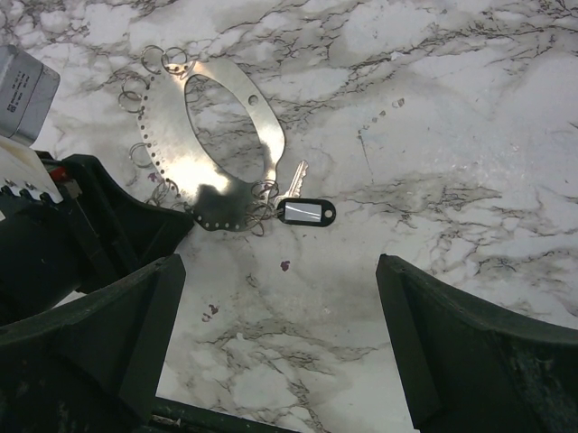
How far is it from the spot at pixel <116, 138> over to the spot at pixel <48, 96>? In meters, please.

0.173 meters

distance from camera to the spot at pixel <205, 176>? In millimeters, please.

316 millimeters

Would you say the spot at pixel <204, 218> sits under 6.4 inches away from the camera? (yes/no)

no

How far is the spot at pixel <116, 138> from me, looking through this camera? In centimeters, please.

34.2 centimeters

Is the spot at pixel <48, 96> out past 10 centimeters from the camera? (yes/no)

yes

